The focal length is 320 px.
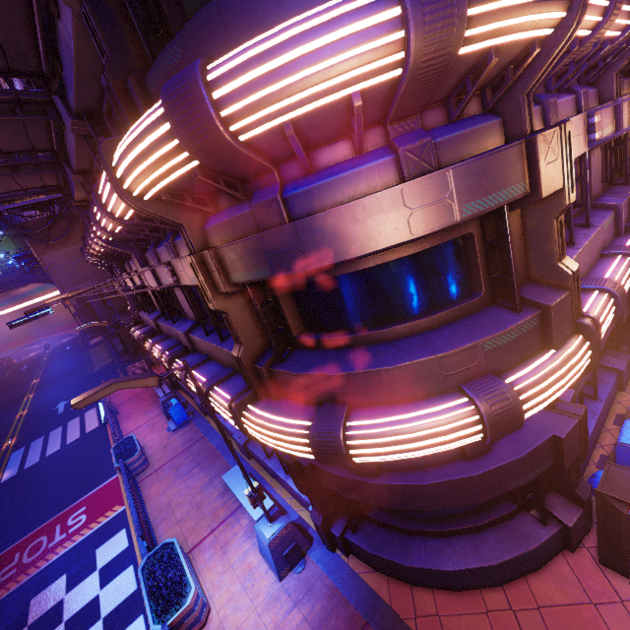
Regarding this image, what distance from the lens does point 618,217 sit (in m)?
7.55

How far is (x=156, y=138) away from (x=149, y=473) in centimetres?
1372

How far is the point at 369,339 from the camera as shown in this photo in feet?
16.6

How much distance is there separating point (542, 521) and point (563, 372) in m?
3.75

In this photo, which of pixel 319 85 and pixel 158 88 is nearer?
pixel 319 85

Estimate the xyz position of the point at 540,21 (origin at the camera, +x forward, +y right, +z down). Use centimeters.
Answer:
(336, 241, -313)

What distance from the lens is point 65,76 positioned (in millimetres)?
6980

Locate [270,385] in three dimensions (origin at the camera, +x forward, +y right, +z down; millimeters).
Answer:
(5895, -838, 1317)

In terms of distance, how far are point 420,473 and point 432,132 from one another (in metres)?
5.34

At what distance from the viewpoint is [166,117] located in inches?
130

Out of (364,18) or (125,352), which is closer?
(364,18)

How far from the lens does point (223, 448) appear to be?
12898mm

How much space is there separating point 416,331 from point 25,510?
1893 cm

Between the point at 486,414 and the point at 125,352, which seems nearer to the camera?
the point at 486,414

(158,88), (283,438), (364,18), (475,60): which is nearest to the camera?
(364,18)

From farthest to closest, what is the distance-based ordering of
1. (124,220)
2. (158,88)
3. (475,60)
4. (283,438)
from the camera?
(124,220)
(283,438)
(158,88)
(475,60)

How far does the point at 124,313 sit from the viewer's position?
1249 inches

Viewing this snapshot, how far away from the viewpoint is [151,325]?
16.2 meters

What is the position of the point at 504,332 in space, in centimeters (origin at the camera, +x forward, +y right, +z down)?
(444, 267, 24)

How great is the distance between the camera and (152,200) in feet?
16.1

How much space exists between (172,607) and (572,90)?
541 inches

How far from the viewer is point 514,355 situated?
4.61 m

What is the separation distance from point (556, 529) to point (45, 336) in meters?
93.0
